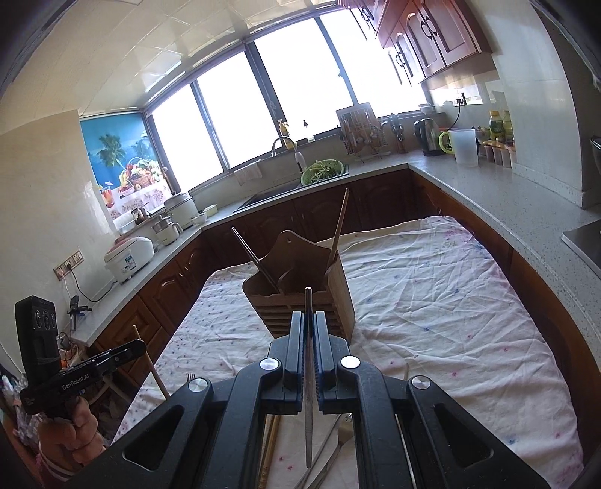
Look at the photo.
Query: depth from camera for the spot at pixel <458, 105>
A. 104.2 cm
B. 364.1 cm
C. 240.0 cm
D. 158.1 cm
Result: A
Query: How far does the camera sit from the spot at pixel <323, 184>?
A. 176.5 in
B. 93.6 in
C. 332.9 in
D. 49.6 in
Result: D
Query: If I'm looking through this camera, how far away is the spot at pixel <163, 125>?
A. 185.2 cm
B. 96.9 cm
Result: A
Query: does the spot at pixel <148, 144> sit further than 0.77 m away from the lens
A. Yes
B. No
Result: A
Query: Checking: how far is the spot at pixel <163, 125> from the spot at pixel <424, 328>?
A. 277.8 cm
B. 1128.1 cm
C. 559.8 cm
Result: A
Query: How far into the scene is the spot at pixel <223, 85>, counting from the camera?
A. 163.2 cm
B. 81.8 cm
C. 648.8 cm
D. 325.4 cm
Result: A
